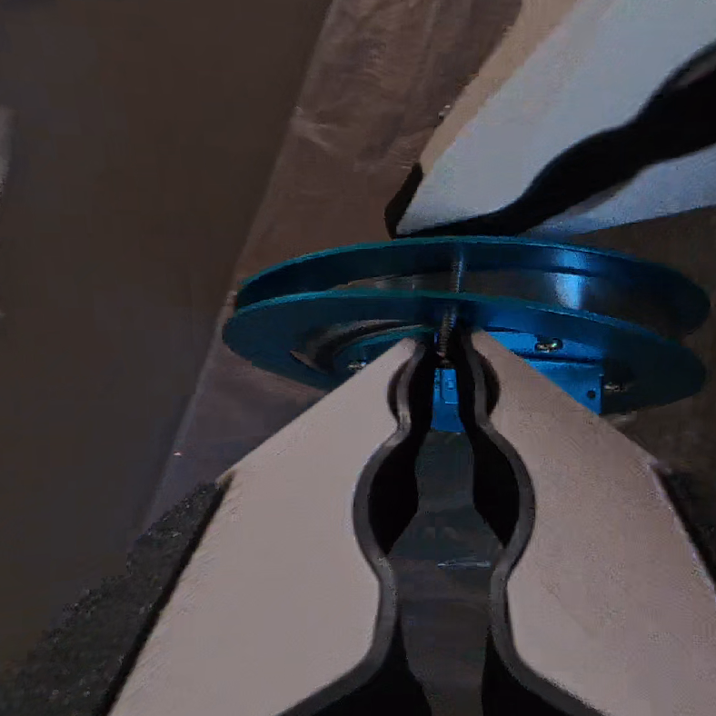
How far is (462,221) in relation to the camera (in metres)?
0.143

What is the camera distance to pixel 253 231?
0.278m

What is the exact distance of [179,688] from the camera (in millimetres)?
70

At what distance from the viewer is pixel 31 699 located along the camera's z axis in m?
0.071

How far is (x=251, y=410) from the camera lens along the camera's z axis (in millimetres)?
256

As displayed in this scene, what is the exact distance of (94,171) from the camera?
294 millimetres

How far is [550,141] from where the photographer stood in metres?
0.125

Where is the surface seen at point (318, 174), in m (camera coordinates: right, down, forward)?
(-0.012, -0.067, 0.283)

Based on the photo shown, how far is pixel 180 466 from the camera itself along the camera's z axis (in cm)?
25.3

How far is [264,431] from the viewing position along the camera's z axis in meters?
0.253
